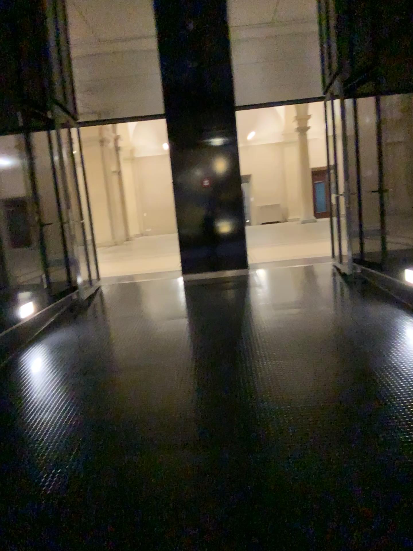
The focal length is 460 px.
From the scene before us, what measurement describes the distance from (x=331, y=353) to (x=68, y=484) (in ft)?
7.21

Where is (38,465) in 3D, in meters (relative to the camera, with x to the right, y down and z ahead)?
(-0.92, 1.07, 2.51)

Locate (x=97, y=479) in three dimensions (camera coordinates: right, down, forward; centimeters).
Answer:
(-56, 108, 236)

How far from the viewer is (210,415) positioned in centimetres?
289

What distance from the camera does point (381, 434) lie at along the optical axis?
2521mm

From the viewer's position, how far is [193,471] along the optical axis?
2336 mm

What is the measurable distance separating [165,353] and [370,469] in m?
2.13

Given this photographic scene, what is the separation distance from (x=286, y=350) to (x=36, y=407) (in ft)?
6.39

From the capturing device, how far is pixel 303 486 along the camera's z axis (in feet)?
6.98

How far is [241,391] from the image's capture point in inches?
125

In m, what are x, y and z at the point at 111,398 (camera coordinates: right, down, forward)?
(-0.66, 0.91, 3.24)

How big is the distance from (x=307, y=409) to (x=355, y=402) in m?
0.31

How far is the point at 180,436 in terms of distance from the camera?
106 inches

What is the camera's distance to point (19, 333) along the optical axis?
4453mm

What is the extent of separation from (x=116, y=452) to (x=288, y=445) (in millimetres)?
969

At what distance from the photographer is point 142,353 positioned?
405cm

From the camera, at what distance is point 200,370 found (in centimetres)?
360
